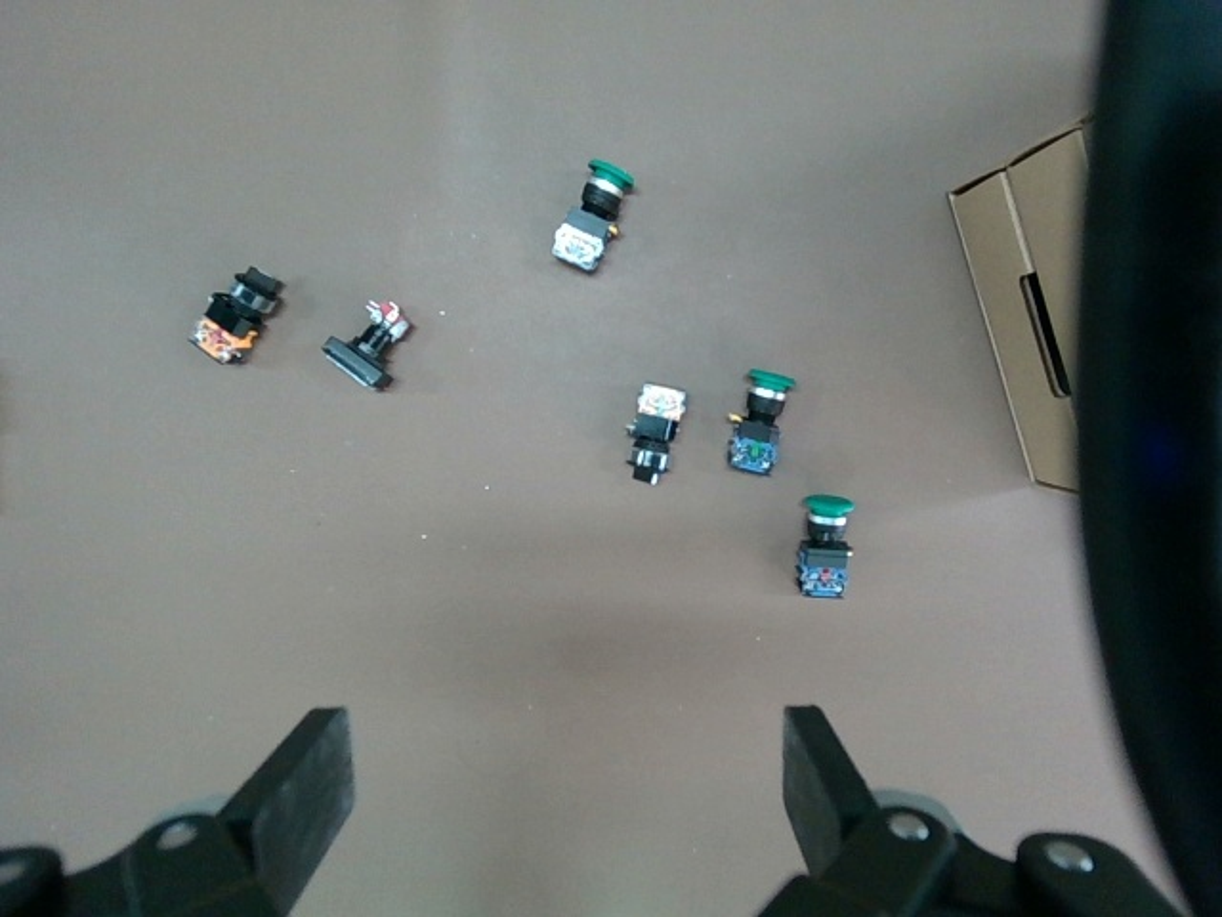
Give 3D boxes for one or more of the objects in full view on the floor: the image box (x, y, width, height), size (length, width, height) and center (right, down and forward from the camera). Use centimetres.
1. small toy robot: [552, 159, 82, 114], [7.9, 4.0, 2.2], [-1.2, -18.4, 56.7] cm
2. small toy robot: [323, 300, 89, 90], [6.3, 5.3, 2.7], [-18.4, -9.0, 58.2] cm
3. small toy robot: [191, 267, 92, 98], [7.7, 3.8, 2.9], [-29.1, -11.3, 58.3] cm
4. small toy robot: [727, 369, 69, 107], [7.8, 3.9, 2.0], [11.5, -2.9, 58.0] cm
5. small toy robot: [796, 495, 59, 103], [7.8, 3.8, 2.5], [16.9, 6.9, 58.6] cm

